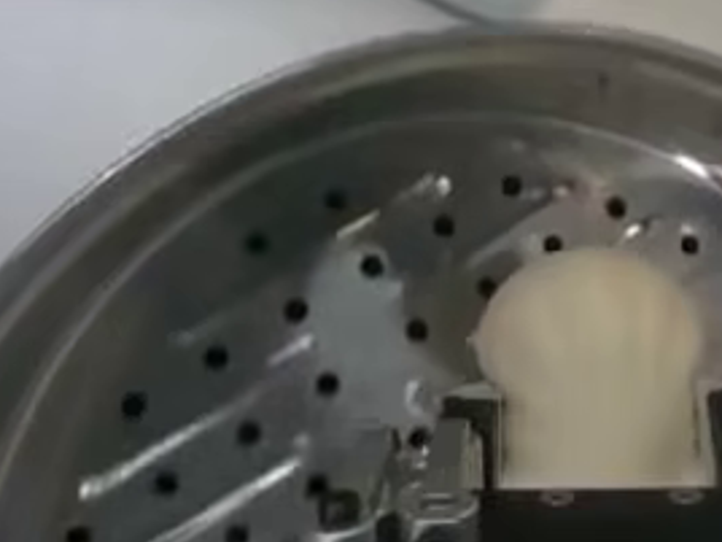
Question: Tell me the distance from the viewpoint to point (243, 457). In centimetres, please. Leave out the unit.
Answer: 26.7

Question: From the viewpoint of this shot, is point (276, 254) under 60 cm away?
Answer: yep

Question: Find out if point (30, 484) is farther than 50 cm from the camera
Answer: nope

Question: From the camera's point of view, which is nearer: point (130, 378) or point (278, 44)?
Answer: point (130, 378)

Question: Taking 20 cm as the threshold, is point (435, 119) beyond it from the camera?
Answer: yep

